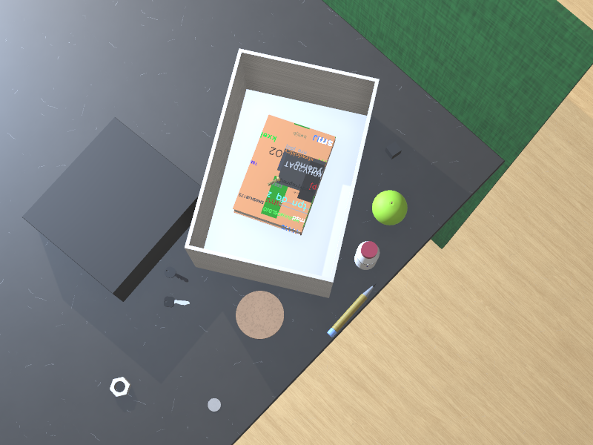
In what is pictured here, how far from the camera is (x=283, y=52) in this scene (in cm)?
169.8

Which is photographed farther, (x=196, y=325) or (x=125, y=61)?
(x=125, y=61)

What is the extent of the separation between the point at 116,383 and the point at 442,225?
0.679 meters

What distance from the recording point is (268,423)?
7.801 feet

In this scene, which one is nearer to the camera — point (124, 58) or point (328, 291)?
point (328, 291)

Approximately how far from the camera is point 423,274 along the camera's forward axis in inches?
97.81

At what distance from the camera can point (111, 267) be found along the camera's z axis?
4.887 feet

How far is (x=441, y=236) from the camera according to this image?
2.415 m

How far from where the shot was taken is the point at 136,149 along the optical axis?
154.4cm

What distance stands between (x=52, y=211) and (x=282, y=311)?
18.03 inches

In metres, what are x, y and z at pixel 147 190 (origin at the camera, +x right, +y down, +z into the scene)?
(-0.273, -0.059, 1.525)

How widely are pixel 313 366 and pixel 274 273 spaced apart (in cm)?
101.9

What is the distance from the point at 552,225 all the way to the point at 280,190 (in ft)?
4.033

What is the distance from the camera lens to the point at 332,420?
238.0 centimetres

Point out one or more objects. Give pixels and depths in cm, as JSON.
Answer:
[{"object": "coin", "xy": [214, 405], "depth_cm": 152.4}, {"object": "marker", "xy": [350, 312], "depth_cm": 155.5}]

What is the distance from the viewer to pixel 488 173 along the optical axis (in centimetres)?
163.6

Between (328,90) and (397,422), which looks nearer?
(328,90)

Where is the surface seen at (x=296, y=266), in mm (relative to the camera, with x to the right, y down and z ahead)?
(-1, 84, 1587)
